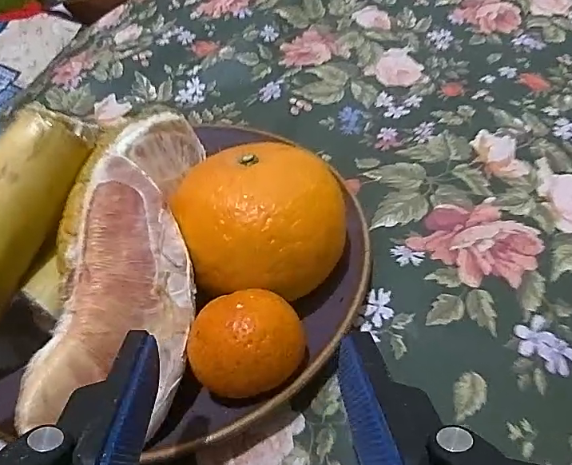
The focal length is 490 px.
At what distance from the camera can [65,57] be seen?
1.673ft

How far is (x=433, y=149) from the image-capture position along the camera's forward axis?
10.10 inches

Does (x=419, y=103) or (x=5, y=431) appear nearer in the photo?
(x=5, y=431)

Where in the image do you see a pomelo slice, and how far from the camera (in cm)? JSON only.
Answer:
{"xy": [123, 272], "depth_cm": 15.0}

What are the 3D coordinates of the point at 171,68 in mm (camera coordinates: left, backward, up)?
(88, -364, 128)

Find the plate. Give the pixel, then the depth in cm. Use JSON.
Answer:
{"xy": [359, 256], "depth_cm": 18.9}

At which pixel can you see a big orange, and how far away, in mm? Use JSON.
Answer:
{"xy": [260, 220], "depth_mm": 162}

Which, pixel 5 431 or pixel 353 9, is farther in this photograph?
pixel 353 9

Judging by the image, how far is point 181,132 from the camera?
0.700 ft

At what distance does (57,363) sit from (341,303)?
0.099 meters

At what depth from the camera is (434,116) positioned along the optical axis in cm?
29.1

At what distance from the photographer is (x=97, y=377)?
131 mm

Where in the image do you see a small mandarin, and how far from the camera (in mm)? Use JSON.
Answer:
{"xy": [248, 344], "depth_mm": 144}

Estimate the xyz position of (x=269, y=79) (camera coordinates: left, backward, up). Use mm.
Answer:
(11, -339, 108)

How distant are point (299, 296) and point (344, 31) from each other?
0.263 meters

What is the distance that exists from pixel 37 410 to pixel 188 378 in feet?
0.193

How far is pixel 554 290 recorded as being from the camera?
182 mm

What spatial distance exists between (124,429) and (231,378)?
6.4 cm

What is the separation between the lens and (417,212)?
0.739 feet

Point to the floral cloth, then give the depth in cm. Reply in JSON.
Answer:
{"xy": [499, 175], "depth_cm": 24.3}

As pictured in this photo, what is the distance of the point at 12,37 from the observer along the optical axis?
825 millimetres

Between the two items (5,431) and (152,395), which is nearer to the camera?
(152,395)
